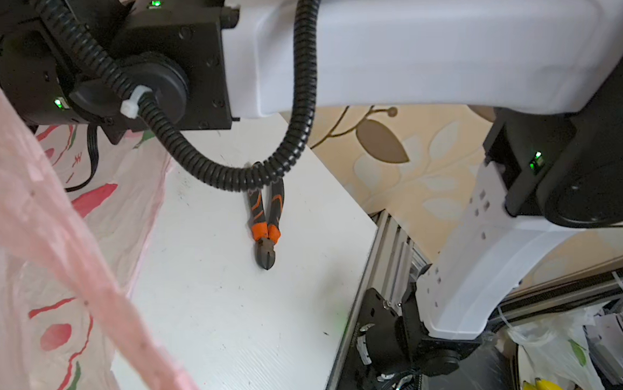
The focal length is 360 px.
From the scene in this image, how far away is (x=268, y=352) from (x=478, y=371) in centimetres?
47.7

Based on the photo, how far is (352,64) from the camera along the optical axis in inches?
7.47

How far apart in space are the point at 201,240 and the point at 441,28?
31.8 cm

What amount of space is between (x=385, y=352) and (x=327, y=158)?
396 millimetres

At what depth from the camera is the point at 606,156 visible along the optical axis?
0.699ft

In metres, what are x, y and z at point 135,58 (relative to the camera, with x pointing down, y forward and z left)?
(-0.059, 0.158, 0.082)

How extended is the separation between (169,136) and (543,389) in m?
0.785

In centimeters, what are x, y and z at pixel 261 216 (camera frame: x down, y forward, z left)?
(2.8, 48.6, 7.0)

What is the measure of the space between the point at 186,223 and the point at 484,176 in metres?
0.296

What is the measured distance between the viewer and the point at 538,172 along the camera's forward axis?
243 mm

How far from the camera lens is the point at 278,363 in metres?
0.407

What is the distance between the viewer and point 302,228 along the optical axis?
0.556 m

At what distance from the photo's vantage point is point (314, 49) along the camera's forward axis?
16.5 centimetres

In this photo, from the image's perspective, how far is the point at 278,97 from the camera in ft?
0.620

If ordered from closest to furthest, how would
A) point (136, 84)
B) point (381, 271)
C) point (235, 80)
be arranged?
point (136, 84)
point (235, 80)
point (381, 271)

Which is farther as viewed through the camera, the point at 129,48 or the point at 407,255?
the point at 407,255

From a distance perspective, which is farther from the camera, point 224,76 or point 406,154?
point 406,154

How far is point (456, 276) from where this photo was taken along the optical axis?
345mm

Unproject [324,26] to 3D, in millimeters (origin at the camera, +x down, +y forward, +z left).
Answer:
(-71, 176, -4)

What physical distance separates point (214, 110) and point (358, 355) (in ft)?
1.338

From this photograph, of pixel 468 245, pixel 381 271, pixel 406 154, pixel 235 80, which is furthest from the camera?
pixel 406 154

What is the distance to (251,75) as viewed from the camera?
0.177 metres

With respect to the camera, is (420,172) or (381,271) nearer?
(381,271)
